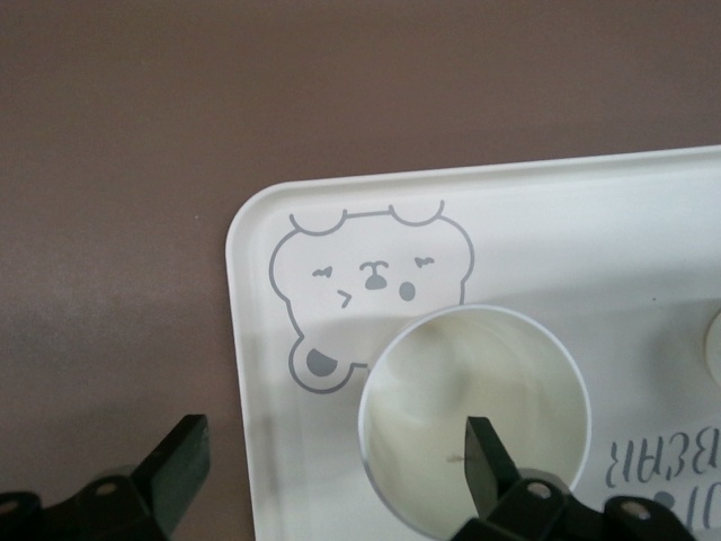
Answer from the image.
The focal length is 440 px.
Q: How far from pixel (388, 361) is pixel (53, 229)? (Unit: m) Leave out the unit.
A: 0.177
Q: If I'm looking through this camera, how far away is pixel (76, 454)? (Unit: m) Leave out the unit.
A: 0.210
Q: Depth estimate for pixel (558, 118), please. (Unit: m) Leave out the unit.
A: 0.232
